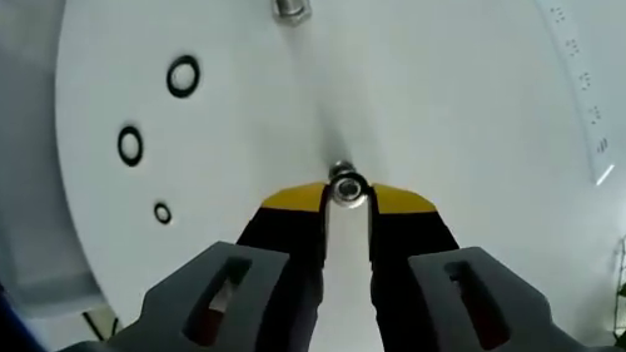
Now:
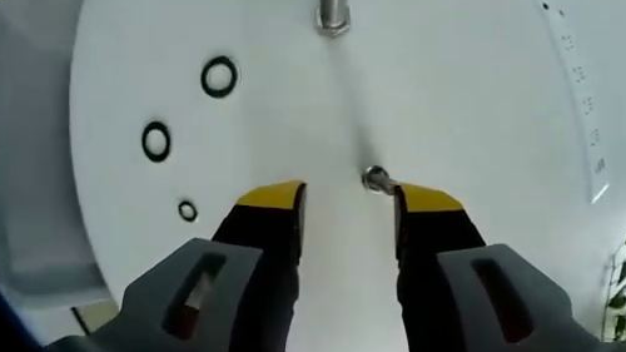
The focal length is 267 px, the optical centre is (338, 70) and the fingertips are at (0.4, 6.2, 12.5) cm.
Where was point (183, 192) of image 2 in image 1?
[157, 194]
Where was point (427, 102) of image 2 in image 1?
[401, 88]
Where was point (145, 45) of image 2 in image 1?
[118, 52]
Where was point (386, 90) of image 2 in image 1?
[353, 78]
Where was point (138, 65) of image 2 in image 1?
[112, 72]
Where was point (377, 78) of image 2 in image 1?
[343, 65]
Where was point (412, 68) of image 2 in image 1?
[382, 52]
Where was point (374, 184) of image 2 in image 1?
[343, 182]
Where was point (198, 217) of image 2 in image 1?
[172, 219]
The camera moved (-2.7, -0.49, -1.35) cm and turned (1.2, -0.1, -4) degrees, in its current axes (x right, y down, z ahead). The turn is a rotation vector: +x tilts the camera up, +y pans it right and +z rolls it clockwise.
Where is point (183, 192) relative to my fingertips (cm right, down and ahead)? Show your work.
In image 1: (157, 194)
Lens distortion: too large to triangulate
Estimated depth ≈ 17.2 cm
Right of the camera ≈ -12.5 cm
Down from the camera ≈ 9.8 cm
Offset = (right, down, depth) - fingertips = (-12.5, 9.8, 17.2) - (0.4, 6.2, 12.5) = (-12.9, 3.6, 4.7) cm
Would closing now pinch that exact spot? no
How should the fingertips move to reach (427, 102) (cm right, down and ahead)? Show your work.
In image 1: (401, 88)
Lens distortion: too large to triangulate
Estimated depth ≈ 20.6 cm
Right of the camera ≈ 7.2 cm
Down from the camera ≈ 2.5 cm
Offset = (right, down, depth) - fingertips = (7.2, 2.5, 20.6) - (0.4, 6.2, 12.5) = (6.8, -3.7, 8.1) cm
Would closing now pinch that exact spot? no
